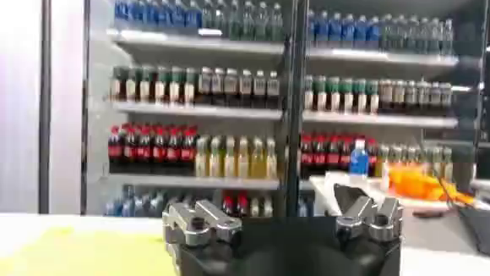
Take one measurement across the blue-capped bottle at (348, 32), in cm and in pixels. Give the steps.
Actual size ≈ 16.1 cm
Opposite edges: (348, 14), (348, 47)
Size in the image = 47 − 14 = 33 px
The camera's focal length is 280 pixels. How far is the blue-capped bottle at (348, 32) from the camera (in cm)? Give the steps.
Distance = focal length × actual size ÷ size in the image = 280 × 16.1 ÷ 33 = 136.6 cm
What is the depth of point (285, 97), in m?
1.315
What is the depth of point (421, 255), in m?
0.472
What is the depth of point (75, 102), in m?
1.877
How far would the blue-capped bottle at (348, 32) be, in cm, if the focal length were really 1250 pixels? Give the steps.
Distance = focal length × actual size ÷ size in the image = 1250 × 16.1 ÷ 33 = 609.8 cm
